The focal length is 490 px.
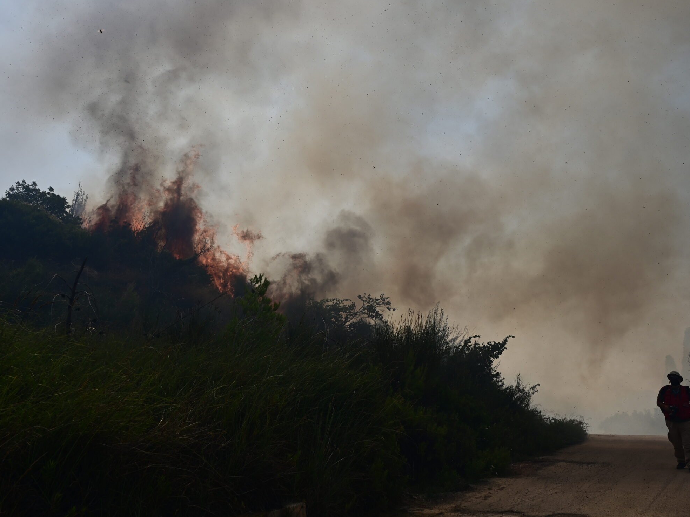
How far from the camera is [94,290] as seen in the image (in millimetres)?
32093

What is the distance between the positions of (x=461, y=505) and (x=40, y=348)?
15.2 feet

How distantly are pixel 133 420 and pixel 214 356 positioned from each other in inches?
75.5

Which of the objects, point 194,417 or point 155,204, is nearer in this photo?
point 194,417

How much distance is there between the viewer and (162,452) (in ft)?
11.0

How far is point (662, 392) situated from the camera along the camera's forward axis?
8.73m

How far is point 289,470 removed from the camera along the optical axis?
4.21 metres

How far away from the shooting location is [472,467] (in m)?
7.33

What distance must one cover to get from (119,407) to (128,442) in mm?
239

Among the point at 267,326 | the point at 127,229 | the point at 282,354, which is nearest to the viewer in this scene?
the point at 282,354

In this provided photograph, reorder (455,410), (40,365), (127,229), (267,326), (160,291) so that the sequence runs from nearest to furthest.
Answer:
(40,365) → (267,326) → (455,410) → (160,291) → (127,229)

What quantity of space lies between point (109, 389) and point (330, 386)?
101 inches

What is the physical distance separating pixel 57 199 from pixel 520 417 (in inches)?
2077

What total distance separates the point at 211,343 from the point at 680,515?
540 cm

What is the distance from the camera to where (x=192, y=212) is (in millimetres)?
45856

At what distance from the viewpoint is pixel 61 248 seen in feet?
122

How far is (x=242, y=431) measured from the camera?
405 centimetres

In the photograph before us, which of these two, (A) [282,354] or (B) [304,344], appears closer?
(A) [282,354]

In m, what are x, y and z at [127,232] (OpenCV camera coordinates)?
(-18.33, -2.14, 43.73)

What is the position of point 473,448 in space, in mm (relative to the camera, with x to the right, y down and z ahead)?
(2098, 3113, 7908)

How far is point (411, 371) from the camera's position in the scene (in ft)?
27.5

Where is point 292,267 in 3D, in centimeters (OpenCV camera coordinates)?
(-465, 86, 4543)
